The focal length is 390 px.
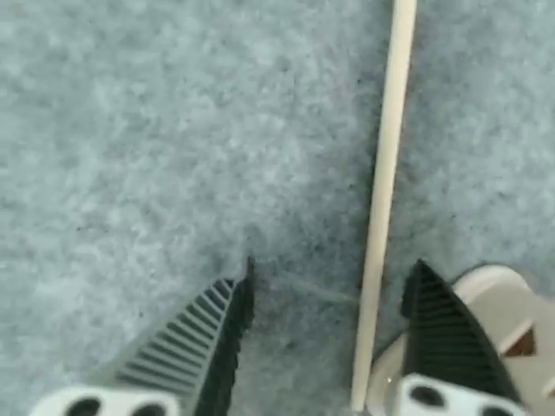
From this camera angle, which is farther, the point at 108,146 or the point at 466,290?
the point at 466,290

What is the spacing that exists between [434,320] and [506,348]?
0.166 feet

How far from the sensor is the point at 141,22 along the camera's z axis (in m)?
0.094

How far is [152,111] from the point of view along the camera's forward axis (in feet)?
0.329

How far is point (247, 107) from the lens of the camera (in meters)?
0.104

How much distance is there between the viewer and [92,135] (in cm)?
9.9

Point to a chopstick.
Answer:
(381,199)

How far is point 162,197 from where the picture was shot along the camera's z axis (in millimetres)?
107

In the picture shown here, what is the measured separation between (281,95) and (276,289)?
5.8 centimetres

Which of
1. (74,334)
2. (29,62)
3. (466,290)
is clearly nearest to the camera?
(29,62)

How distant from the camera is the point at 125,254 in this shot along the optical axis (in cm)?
10.9

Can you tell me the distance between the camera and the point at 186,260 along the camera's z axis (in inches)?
4.45

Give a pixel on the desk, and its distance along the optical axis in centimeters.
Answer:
(131, 130), 10.1 centimeters

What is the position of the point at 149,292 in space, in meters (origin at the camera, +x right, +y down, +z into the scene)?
(-0.037, 0.024, 0.113)

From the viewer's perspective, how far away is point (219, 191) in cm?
10.9

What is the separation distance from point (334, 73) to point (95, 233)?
3.07 inches

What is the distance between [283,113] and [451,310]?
6.8 cm

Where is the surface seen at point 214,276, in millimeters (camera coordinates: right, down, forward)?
(-18, 20, 116)

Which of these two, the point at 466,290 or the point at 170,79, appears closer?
the point at 170,79
